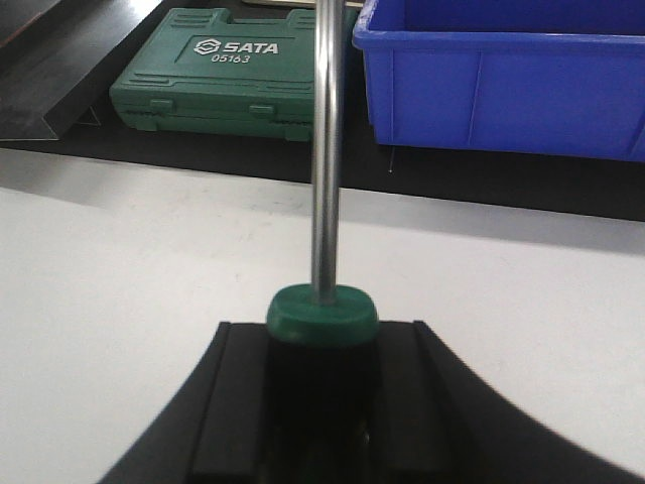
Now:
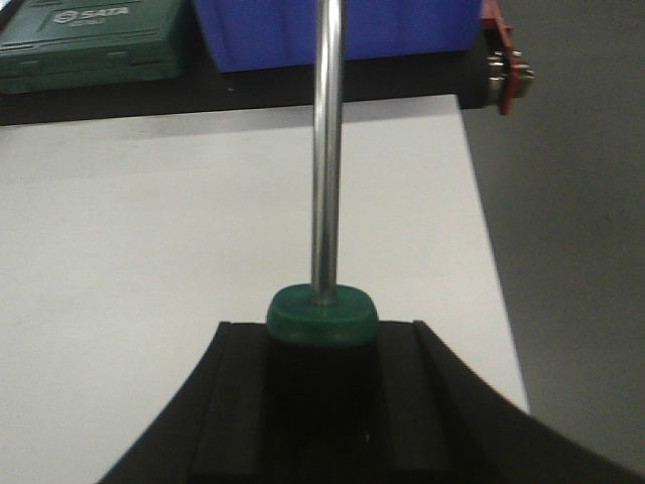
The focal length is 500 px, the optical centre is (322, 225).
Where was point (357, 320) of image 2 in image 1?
on the gripper
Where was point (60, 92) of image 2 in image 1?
[190, 136]
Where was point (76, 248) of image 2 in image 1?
[183, 362]
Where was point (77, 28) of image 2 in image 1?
[218, 65]
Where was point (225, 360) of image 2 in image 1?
on the gripper
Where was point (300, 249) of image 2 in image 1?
hidden
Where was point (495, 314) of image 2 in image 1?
out of view
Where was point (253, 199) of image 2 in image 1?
hidden
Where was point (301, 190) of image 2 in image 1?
[474, 338]
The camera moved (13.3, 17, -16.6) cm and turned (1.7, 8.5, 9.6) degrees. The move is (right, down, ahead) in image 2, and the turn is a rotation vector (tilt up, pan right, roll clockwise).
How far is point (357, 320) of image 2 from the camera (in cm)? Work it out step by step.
In image 1: it moves with the camera, so can't triangulate
Depth by eye ≈ 10.4 cm
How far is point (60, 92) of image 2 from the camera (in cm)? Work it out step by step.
In image 1: (190, 136)
Lens distortion: small
Corrected for the turn = (190, 136) rotated by (-1.7, -8.5, -9.6) degrees = (95, 178)
Shift in y = 178 − 92 = 86 px
Pixels from centre = 178 − 225 = -47 px
Depth = (focal length × move down − pixels from centre × move ahead) / shift = (500 × 17 − (-47) × (-16.6)) / 86 = (8500 − 780.2) / 86 = 7719.8 / 86 = 89.8 cm
